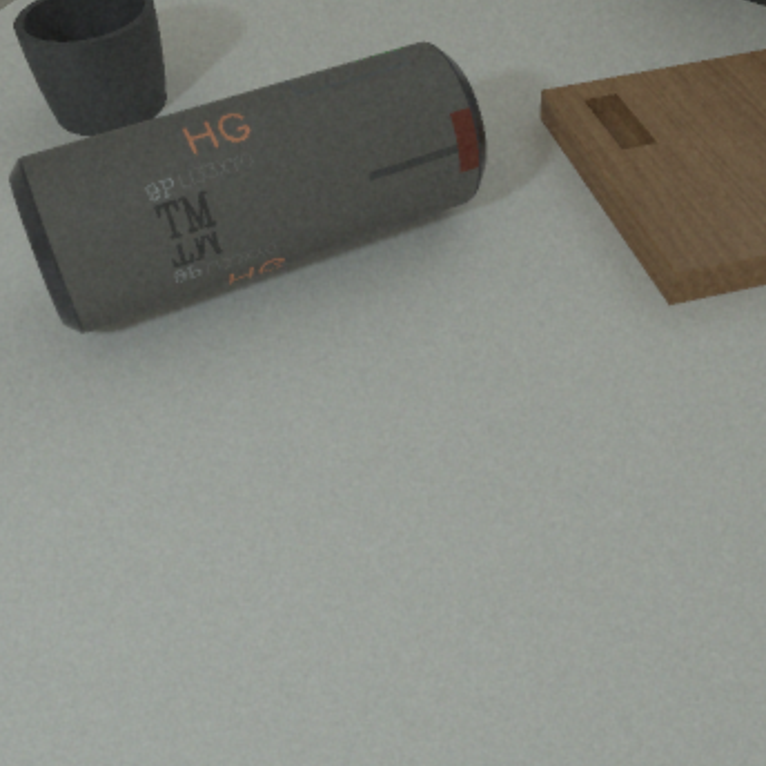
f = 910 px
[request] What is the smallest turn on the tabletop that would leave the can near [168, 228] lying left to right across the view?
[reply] Approximately 25 degrees.
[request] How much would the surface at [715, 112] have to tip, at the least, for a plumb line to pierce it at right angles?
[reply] Approximately 0 degrees.
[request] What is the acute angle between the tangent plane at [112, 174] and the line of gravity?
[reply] Approximately 66 degrees.
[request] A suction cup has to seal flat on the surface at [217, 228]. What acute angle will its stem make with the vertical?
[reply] Approximately 74 degrees.
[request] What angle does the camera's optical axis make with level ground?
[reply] Approximately 48 degrees.
